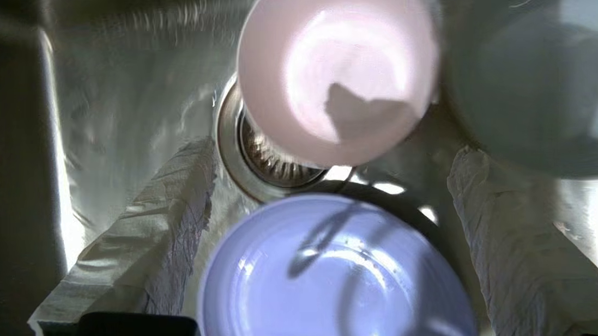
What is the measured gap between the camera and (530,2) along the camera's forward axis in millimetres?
203

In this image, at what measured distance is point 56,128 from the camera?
1.143 ft

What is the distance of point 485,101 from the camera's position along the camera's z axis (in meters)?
0.219

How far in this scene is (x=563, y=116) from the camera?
0.206m

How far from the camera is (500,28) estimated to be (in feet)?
0.692

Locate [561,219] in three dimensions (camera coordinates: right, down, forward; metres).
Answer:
(0.166, 0.032, 0.217)

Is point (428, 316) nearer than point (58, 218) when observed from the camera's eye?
Yes

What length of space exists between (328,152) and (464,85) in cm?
9.6

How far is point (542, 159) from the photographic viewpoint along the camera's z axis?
0.213 m

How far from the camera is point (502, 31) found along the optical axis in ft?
0.692

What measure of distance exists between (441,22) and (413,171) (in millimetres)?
97

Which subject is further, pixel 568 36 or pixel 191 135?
pixel 191 135

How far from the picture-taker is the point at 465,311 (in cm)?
22.1

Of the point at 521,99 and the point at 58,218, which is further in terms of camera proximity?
the point at 58,218

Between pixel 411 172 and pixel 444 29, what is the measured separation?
94 mm

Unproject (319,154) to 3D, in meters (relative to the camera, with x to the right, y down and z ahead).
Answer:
(0.014, -0.009, 0.234)

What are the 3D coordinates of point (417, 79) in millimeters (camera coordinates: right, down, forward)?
(75, -56, 222)

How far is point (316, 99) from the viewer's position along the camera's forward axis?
0.250 meters

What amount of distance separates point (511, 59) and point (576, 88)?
1.56 inches

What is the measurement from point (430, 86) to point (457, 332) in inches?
6.28

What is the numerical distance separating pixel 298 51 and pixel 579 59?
0.558 feet
